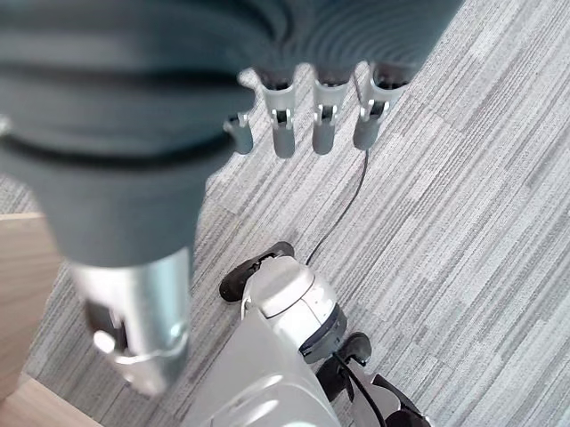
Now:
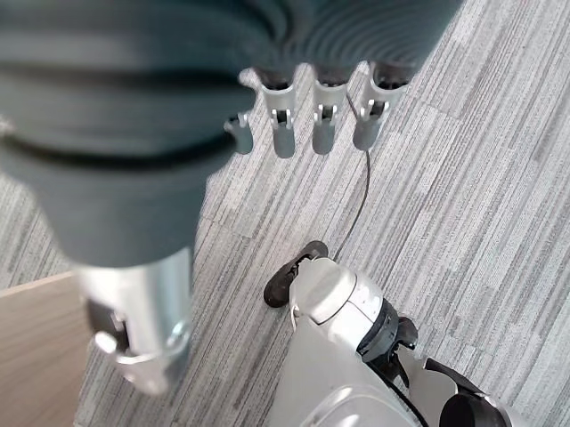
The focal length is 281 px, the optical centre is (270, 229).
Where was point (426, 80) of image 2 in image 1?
[437, 88]
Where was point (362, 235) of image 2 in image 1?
[348, 230]
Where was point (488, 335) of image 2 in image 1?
[452, 349]
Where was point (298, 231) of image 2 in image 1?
[285, 216]
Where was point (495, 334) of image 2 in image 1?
[459, 349]
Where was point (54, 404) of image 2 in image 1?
[4, 347]
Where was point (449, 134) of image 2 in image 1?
[449, 146]
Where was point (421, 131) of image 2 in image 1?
[423, 137]
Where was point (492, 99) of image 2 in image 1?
[497, 118]
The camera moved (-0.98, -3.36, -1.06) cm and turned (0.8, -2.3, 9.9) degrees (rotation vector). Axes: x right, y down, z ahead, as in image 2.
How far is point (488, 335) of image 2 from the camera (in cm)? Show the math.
Same point in image 1: (452, 349)
Lens distortion: small
Without the rotation = (452, 349) rotated by (-0.8, 2.3, -9.9) degrees = (489, 322)
Disparity in y = 322 - 335 = -13 px
Pixels from centre = 322 - 229 = 93 px
Depth = (focal length · move down - pixels from centre · move ahead) / disparity = (281 · (-3.36) - 93 · (-1.06)) / (-13) = (-944.16 - (-98.58)) / (-13) = -845.58 / (-13) = 65.0 cm
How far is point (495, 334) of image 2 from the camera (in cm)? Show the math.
Same point in image 1: (459, 349)
Lens distortion: small
Without the rotation = (459, 349) rotated by (-0.8, 2.3, -9.9) degrees = (496, 321)
Disparity in y = 321 - 334 = -13 px
Pixels from centre = 321 - 229 = 92 px
Depth = (focal length · move down - pixels from centre · move ahead) / disparity = (281 · (-3.36) - 92 · (-1.06)) / (-13) = (-944.16 - (-97.52)) / (-13) = -846.64 / (-13) = 65.1 cm
